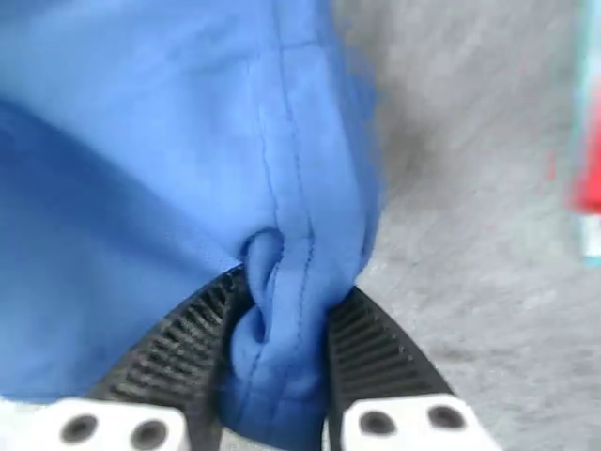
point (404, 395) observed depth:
0.084 metres
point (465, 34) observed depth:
0.154 metres
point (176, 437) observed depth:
0.072 metres
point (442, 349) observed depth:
0.191 metres
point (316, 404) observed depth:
0.102 metres
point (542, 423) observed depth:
0.194 metres
